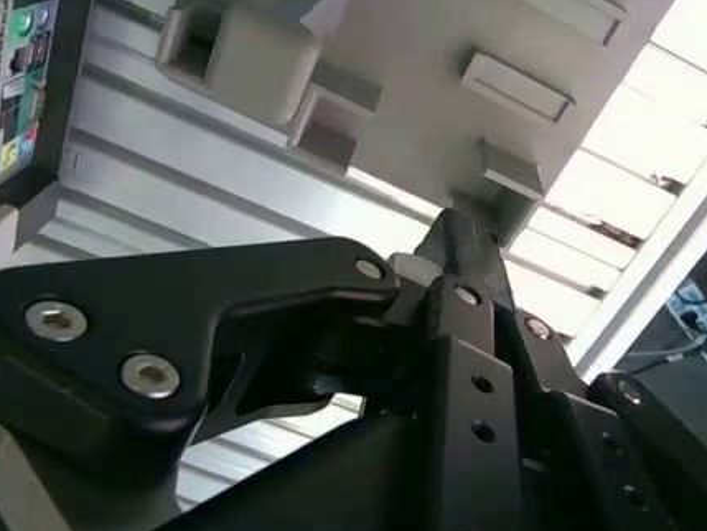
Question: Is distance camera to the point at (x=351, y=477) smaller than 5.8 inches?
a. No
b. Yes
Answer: b. Yes

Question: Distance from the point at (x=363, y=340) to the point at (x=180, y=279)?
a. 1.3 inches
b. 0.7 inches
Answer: a. 1.3 inches

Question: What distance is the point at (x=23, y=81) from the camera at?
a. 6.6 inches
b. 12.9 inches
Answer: b. 12.9 inches

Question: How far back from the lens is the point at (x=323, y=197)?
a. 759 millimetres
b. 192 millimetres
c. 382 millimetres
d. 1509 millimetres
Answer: c. 382 millimetres

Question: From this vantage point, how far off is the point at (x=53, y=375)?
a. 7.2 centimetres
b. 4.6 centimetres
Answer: a. 7.2 centimetres

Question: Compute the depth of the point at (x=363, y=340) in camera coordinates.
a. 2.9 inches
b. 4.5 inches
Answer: b. 4.5 inches

